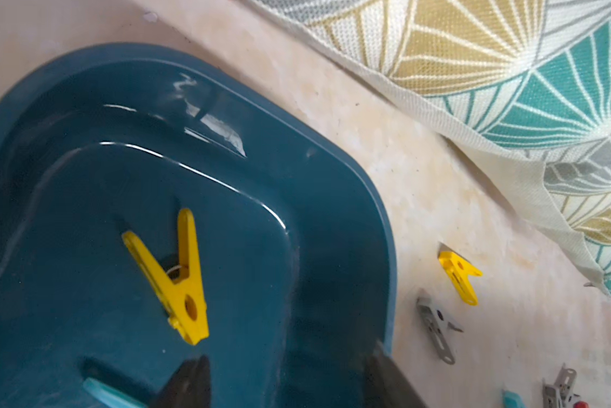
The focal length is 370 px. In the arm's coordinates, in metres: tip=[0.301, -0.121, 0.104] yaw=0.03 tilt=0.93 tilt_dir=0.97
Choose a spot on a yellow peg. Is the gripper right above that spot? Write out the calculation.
Yellow peg: at (179, 282)
Spot straight below the gripper: (163, 330)
Offset right in the picture ≈ 0.002 m
Offset up in the picture ≈ 0.019 m
Picture right, in the arm's axes = (cos(yaw), sin(yaw)) = (cos(0.03), sin(0.03)) = (1.000, 0.030)
Picture up, in the arm's axes = (-sin(yaw), cos(yaw)) = (-0.030, 1.000)
Move = offset right * picture right + offset up * picture up = 0.002 * (1.000, 0.030) + 0.019 * (-0.030, 1.000) = (0.001, 0.019) m
New position = tip + move = (0.301, -0.121) + (0.001, 0.019) = (0.302, -0.102) m
Length of the move = sqrt(0.001^2 + 0.019^2) = 0.019 m
Lined up (within 0.02 m)? 0.019 < 0.02, so yes
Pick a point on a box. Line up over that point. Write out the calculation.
Box: at (383, 242)
Spot straight below the gripper: (163, 330)
Offset right in the picture ≈ 0.080 m
Offset up in the picture ≈ 0.036 m
Picture right, in the arm's axes = (cos(yaw), sin(yaw)) = (cos(0.03), sin(0.03)) = (1.000, 0.030)
Picture up, in the arm's axes = (-sin(yaw), cos(yaw)) = (-0.030, 1.000)
Move = offset right * picture right + offset up * picture up = 0.080 * (1.000, 0.030) + 0.036 * (-0.030, 1.000) = (0.079, 0.038) m
New position = tip + move = (0.301, -0.121) + (0.079, 0.038) = (0.380, -0.083) m
Length of the move = sqrt(0.079^2 + 0.038^2) = 0.088 m
Lined up before moving (within 0.02 m)? 0.088 >= 0.02, so no
